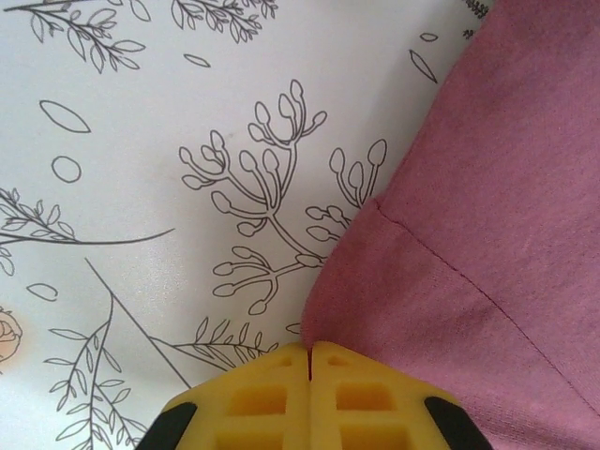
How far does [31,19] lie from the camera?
0.246ft

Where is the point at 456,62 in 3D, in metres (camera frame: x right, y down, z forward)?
(0.034, -0.037, 0.081)

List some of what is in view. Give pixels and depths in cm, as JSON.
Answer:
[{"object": "maroon t-shirt", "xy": [487, 233], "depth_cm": 8.8}]

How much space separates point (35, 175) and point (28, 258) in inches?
0.78

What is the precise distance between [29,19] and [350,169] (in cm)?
7.4

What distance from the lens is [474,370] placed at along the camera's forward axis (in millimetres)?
95

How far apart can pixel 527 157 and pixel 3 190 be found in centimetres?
12.0

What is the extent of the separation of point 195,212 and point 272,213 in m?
0.02

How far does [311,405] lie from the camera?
0.06 metres

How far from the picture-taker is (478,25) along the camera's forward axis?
0.263 feet

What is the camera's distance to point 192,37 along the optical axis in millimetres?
77

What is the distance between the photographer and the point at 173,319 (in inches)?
3.55

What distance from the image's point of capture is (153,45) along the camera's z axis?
0.08 meters

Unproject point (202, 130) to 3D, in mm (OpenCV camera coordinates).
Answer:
(-23, -21, 81)

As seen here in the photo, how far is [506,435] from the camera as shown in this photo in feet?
0.33
